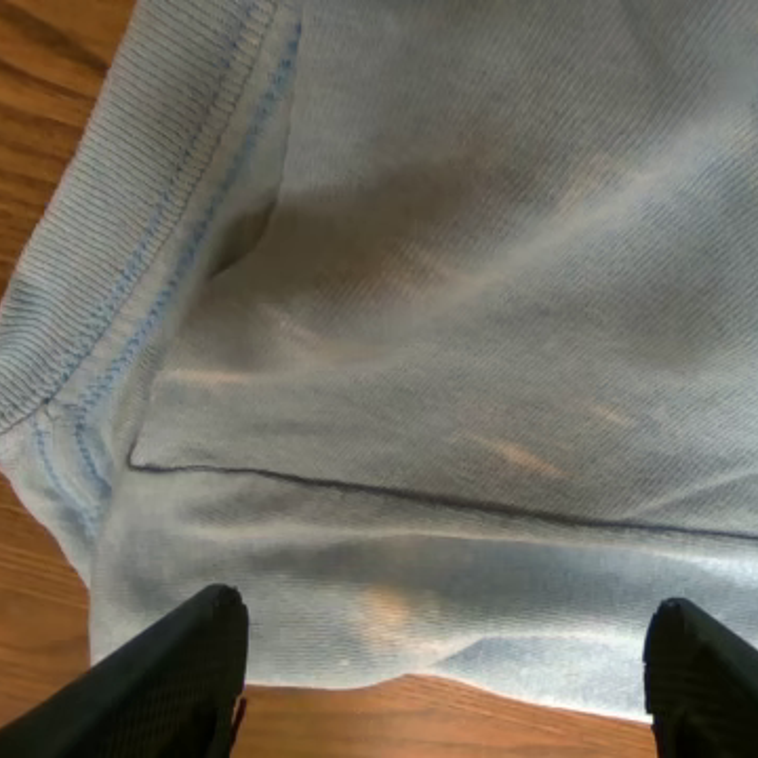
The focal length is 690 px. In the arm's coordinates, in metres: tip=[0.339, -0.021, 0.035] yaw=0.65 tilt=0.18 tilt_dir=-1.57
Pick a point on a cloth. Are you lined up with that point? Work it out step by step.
Cloth: pixel (554, 314)
Spot straight below the gripper: (471, 431)
Offset right in the picture ≈ 0.014 m
Offset up in the picture ≈ 0.026 m
Picture right, in the arm's axes = (cos(yaw), sin(yaw)) = (cos(0.65), sin(0.65)) = (0.796, 0.605)
Picture up, in the arm's axes = (-sin(yaw), cos(yaw)) = (-0.605, 0.796)
Move = offset right × picture right + offset up × picture up = 0.014 × (0.796, 0.605) + 0.026 × (-0.605, 0.796) = (-0.005, 0.029) m
Target = tip + move = (0.339, -0.021) + (-0.005, 0.029) = (0.334, 0.008) m
Distance to move = √((-0.005)² + 0.029²) = 0.029 m
Lined up (within 0.02 m)? 0.029 ≥ 0.02, so no
